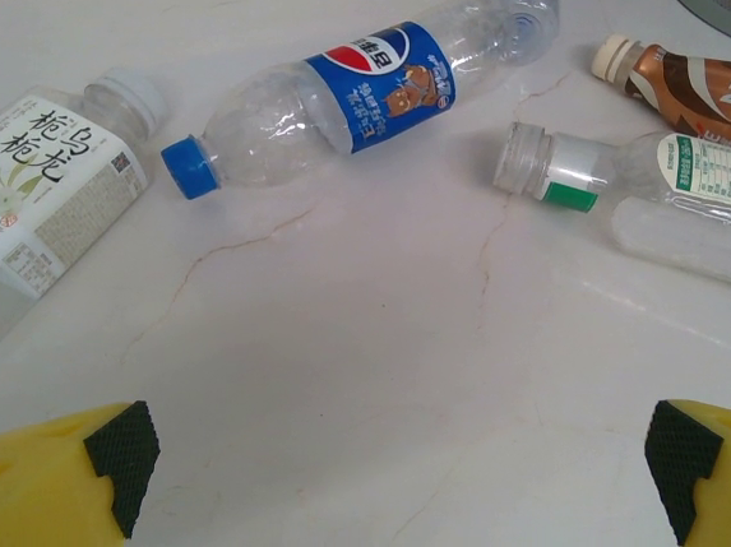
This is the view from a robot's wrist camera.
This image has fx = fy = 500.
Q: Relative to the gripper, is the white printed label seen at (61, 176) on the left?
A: yes
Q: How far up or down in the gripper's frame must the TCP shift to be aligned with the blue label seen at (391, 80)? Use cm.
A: It's 3.0 centimeters up in the gripper's frame.
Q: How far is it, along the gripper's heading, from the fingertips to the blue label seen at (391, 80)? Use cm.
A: Approximately 22.8 centimeters.
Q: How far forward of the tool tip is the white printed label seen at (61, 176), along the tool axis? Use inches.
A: 6.0 inches more.
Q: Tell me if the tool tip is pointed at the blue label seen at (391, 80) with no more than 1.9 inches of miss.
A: yes
